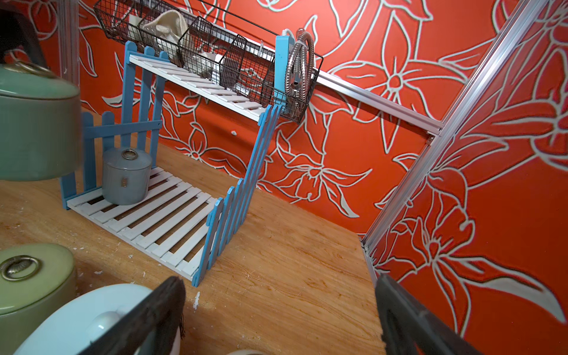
What's the distance to the grey-blue canister from the camera position? Measure in cm. Answer: 38.0 centimeters
My fingers vs the grey-blue canister: how far apart, left to right? Measure in cm. Answer: left by 29.3 centimeters
